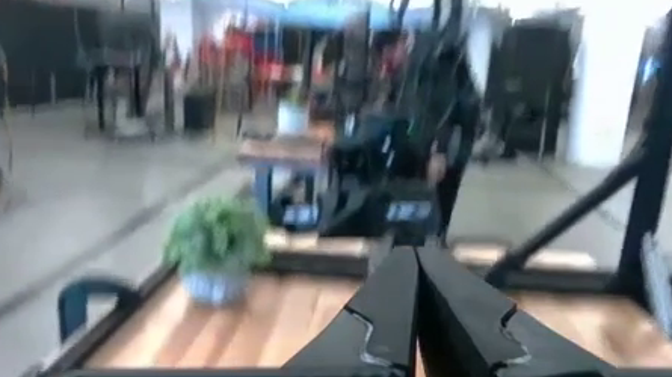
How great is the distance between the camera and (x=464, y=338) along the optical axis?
69 millimetres

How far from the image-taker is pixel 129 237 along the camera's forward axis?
3.38 metres

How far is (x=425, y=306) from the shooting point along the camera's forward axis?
0.288ft

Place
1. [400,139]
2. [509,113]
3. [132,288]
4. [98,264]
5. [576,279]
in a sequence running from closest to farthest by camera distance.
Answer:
[400,139] → [132,288] → [576,279] → [509,113] → [98,264]

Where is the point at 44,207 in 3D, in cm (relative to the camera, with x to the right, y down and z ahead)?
(-219.4, 14.3, 388.9)

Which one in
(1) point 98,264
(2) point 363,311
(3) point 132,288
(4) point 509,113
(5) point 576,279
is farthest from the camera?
(1) point 98,264

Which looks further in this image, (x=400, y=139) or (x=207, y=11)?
(x=207, y=11)

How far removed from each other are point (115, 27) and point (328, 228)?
228.18 inches

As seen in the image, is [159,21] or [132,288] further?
[159,21]

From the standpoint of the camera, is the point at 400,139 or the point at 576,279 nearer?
the point at 400,139

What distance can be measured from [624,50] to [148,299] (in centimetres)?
555.3

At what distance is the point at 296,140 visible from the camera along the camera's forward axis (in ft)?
6.95

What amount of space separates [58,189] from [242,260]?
426.3 cm

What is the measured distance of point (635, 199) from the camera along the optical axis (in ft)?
2.36

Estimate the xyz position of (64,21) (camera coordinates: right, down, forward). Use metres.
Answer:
(-2.871, -1.774, 5.427)

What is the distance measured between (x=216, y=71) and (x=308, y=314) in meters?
5.27

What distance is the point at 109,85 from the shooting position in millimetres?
5736

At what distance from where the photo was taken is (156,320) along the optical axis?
0.67 m

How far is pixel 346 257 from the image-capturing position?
0.86 metres

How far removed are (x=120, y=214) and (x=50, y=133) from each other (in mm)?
3028

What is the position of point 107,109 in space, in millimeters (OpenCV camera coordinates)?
(-2595, -909, 5831)

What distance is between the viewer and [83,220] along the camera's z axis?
3631mm
